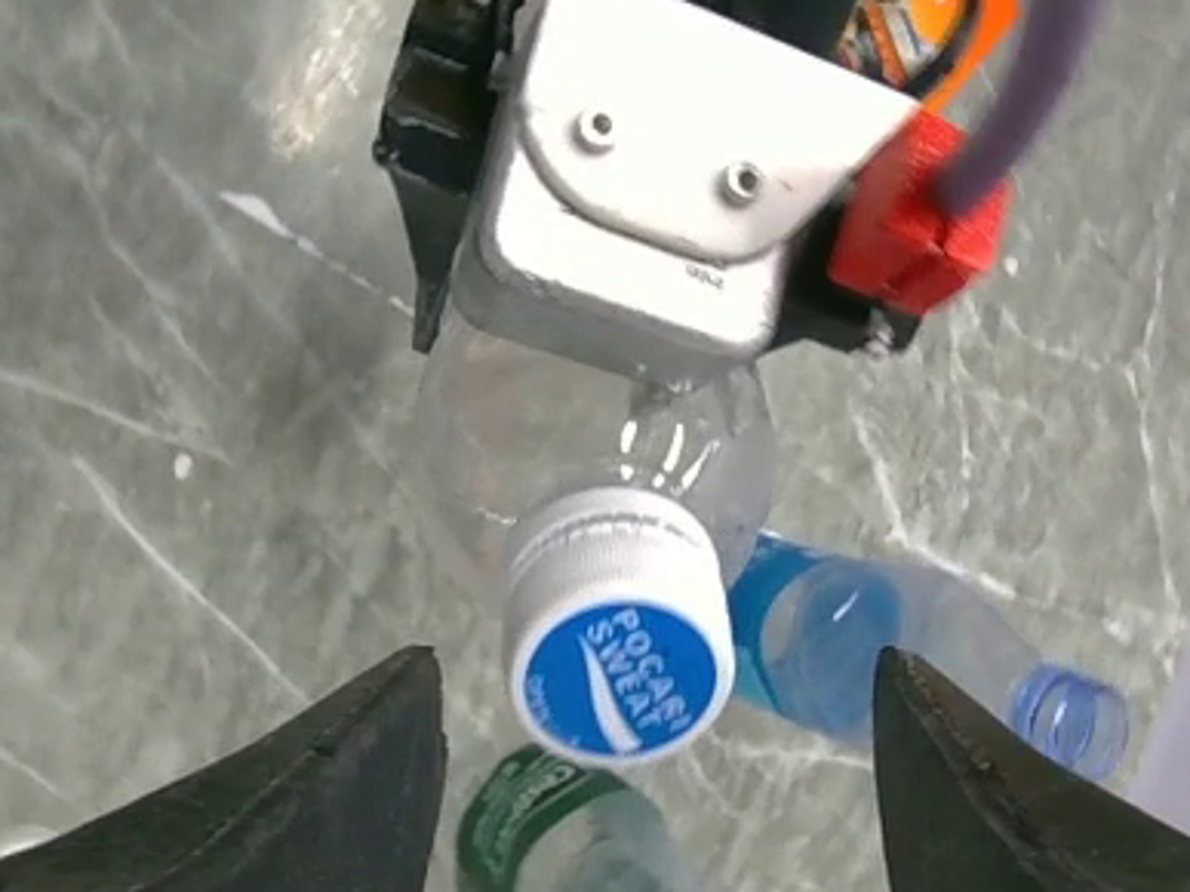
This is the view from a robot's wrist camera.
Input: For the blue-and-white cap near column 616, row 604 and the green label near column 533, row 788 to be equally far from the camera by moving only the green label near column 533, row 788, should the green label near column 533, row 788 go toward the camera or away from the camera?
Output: Toward the camera.
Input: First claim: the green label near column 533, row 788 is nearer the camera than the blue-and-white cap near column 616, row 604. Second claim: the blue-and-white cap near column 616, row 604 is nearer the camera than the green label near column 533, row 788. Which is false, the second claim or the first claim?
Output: The first claim.
